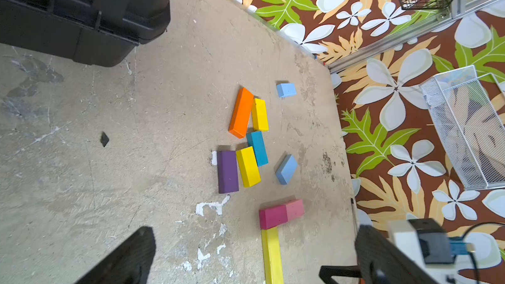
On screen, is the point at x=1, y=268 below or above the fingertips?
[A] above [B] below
B
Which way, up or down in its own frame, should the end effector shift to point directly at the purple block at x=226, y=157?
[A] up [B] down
B
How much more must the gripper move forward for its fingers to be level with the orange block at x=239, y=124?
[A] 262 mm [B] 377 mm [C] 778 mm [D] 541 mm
A
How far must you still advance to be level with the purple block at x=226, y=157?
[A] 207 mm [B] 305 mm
A
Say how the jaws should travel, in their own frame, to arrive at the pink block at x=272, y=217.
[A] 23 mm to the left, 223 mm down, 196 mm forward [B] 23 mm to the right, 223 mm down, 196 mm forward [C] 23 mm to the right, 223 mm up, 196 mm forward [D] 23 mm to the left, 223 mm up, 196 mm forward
B
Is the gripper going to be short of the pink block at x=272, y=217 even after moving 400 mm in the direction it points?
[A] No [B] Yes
A
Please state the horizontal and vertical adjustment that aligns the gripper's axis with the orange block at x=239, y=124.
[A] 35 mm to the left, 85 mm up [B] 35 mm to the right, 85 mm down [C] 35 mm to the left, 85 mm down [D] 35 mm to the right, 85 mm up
C
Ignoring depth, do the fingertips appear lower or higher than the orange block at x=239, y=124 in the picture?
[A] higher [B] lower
B
